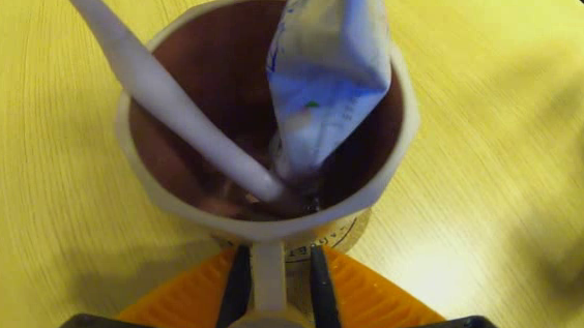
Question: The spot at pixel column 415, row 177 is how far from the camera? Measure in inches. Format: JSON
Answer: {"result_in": 8}

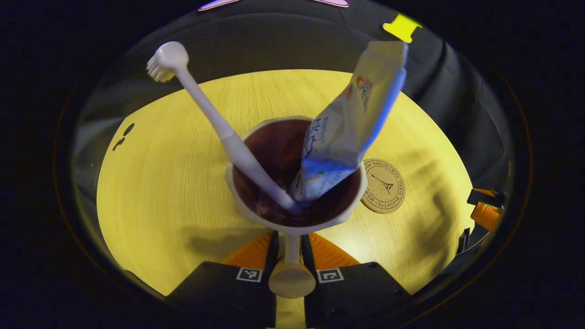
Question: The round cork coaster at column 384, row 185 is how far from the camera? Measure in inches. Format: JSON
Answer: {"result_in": 7}

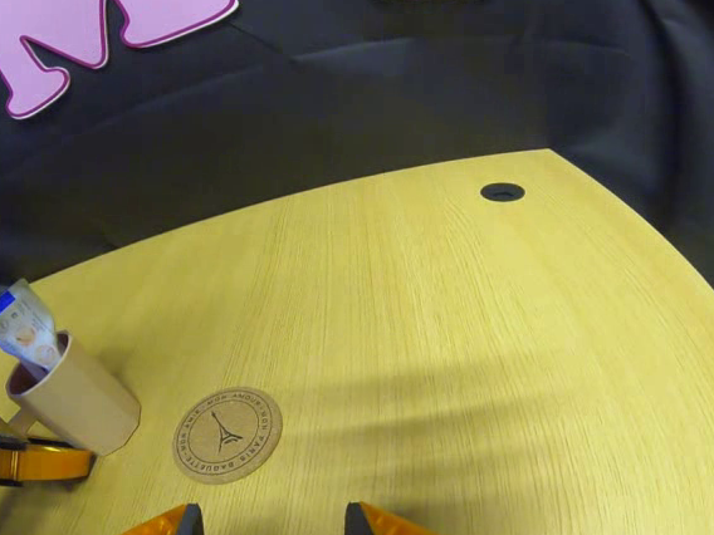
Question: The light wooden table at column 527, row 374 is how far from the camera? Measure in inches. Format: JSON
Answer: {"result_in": 10}

